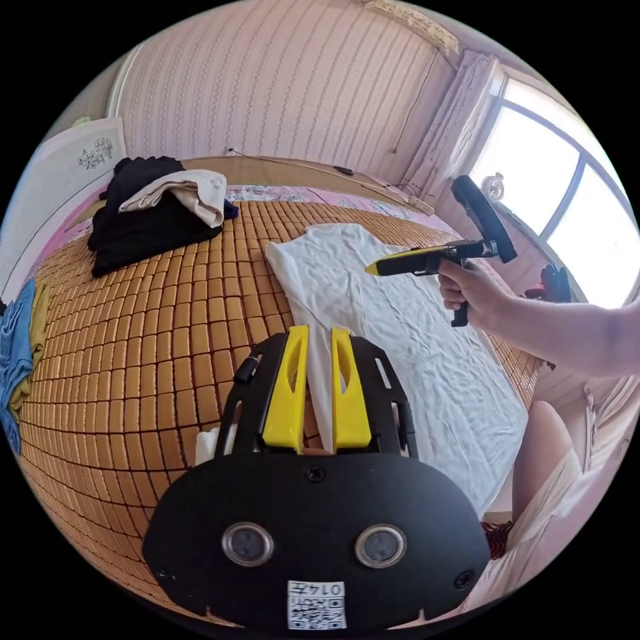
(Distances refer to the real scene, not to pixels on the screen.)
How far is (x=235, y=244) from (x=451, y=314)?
0.47m

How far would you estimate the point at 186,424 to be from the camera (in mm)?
141

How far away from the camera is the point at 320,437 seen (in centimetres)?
17.3

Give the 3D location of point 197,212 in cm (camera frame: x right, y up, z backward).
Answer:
(-23.5, 21.6, -26.7)

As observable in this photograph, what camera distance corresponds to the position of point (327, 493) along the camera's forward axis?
0.04m

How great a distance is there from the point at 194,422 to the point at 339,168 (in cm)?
166.3

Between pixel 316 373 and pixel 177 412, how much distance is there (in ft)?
0.52

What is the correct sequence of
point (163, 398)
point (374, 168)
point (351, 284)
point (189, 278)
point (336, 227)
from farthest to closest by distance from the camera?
point (374, 168) → point (336, 227) → point (351, 284) → point (189, 278) → point (163, 398)

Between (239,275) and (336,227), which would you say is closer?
(239,275)

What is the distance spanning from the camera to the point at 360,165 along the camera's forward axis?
1.37 m

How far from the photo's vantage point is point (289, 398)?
2.94 inches

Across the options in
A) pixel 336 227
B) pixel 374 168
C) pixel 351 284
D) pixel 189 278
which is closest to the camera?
pixel 189 278

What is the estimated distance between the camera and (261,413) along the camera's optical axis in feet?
0.22

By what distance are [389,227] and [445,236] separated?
487mm

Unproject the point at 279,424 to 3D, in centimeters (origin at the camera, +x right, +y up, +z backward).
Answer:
(-1.7, -3.7, -6.5)

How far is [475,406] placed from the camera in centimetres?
24.3

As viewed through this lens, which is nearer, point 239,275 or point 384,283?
point 239,275

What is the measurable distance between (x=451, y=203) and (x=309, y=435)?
2.16 meters

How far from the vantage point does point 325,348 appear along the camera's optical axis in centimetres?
23.6

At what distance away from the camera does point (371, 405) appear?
0.237ft

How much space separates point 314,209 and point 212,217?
1.060 feet

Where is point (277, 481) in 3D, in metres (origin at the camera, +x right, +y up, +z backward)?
(-0.013, -0.045, -0.043)

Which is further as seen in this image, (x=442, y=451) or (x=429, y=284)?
(x=429, y=284)
